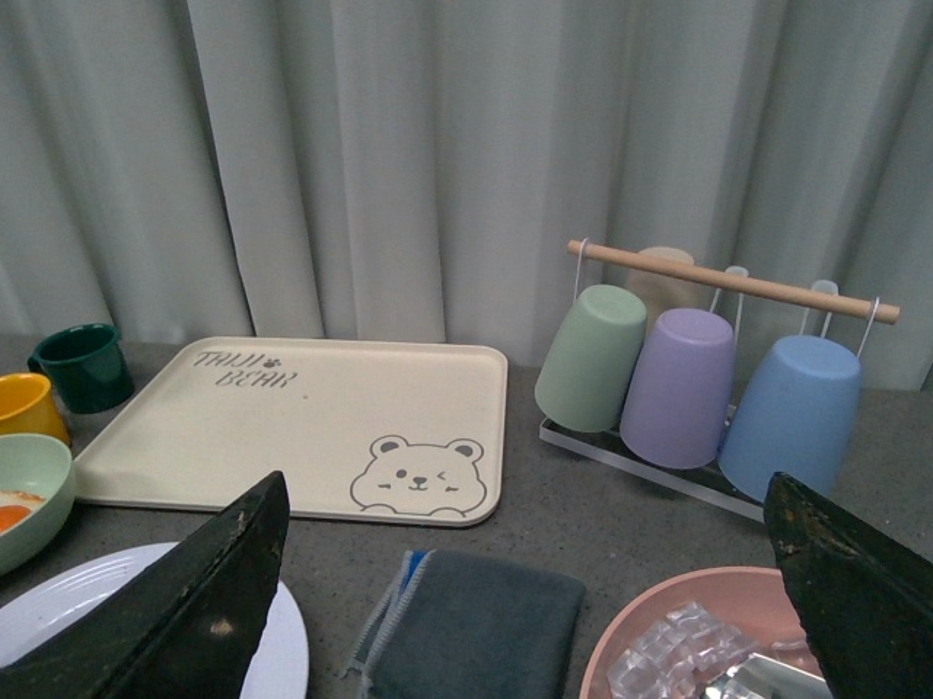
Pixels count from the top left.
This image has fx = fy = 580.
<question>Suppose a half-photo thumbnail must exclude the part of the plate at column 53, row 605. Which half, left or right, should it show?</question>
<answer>right</answer>
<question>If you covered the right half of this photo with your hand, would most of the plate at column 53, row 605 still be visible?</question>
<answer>yes</answer>
